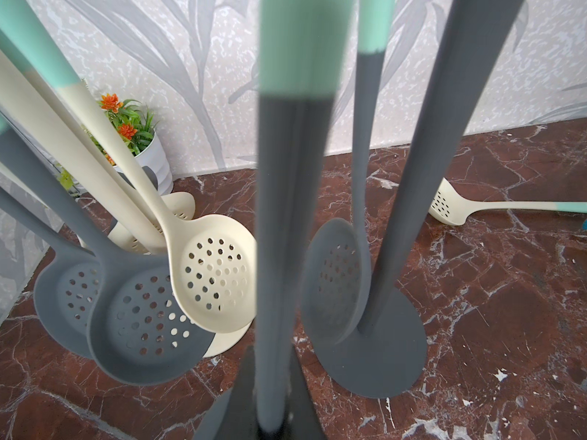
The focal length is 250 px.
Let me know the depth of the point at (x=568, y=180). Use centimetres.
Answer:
Around 44.2 cm
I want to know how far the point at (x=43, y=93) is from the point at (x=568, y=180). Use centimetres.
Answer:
Around 67.6 cm
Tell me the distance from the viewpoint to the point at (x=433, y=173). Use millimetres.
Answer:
Around 125 mm
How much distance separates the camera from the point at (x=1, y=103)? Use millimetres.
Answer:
Around 120 mm
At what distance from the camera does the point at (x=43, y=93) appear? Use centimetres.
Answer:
Around 13.9 cm
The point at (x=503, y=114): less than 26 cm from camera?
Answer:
No
